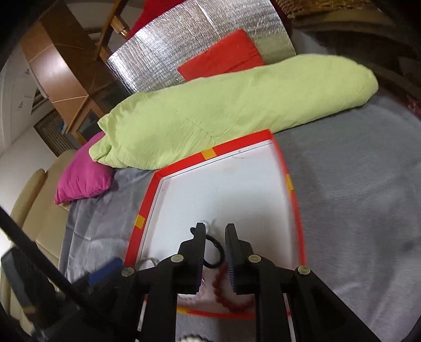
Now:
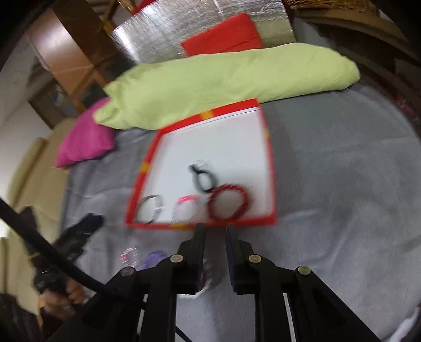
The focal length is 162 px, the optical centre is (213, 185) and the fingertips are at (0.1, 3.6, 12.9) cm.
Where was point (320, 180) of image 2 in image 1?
[358, 238]
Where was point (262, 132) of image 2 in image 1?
[281, 175]
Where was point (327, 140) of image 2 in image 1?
[361, 178]
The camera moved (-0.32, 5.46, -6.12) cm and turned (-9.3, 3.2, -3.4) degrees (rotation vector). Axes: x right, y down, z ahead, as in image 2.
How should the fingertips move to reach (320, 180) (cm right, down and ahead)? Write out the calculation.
Match in image 1: (358, 238)
Lens distortion: too large to triangulate
Estimated depth ≈ 19.5 cm
Right of the camera ≈ 15.4 cm
Down from the camera ≈ -0.8 cm
Offset = (right, down, depth) - fingertips = (15.4, -0.8, 19.5) - (0.1, 3.6, 12.9) = (15.3, -4.4, 6.6) cm
Between the fingers? no
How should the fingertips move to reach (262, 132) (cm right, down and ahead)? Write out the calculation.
Match in image 1: (281, 175)
Lens distortion: too large to triangulate
Estimated depth ≈ 27.9 cm
Right of the camera ≈ 9.1 cm
Down from the camera ≈ -9.8 cm
Offset = (right, down, depth) - fingertips = (9.1, -9.8, 27.9) - (0.1, 3.6, 12.9) = (9.0, -13.4, 15.0) cm
Between the fingers? no
